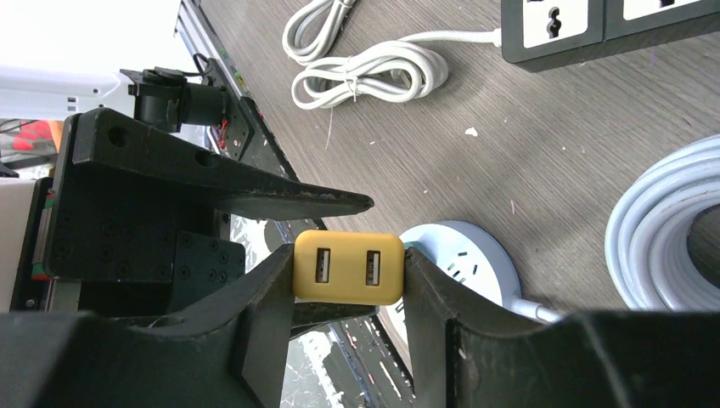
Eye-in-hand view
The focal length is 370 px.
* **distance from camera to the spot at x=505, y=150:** 10.3 inches
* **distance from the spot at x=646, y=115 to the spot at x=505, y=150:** 3.2 inches
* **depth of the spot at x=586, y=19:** 7.6 inches
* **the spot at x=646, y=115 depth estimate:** 7.9 inches
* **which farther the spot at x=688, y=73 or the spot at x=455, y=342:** The spot at x=688, y=73
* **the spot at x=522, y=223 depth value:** 10.1 inches
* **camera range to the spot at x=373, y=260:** 5.2 inches
